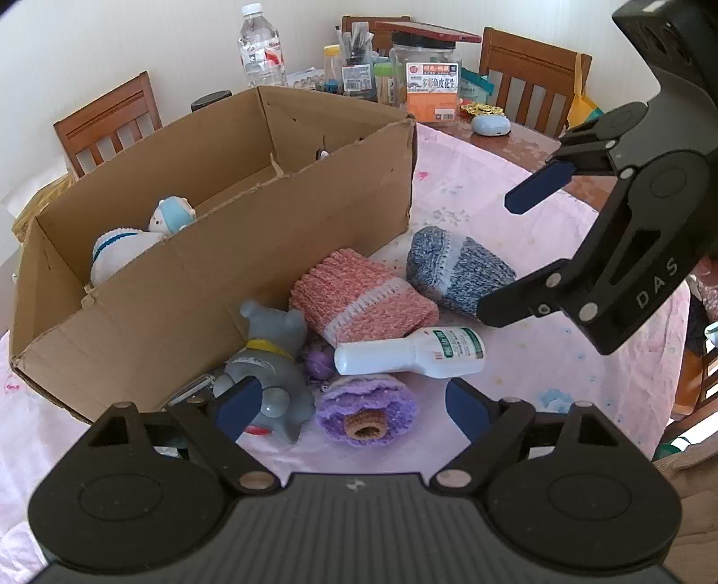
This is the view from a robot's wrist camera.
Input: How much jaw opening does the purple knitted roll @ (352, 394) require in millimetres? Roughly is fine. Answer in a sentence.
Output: A grasp on the purple knitted roll @ (352, 394) requires a jaw opening of about 52 mm.
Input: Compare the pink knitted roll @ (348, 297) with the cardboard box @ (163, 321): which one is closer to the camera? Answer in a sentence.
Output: In the comparison between the pink knitted roll @ (348, 297) and the cardboard box @ (163, 321), the closer to the camera is the cardboard box.
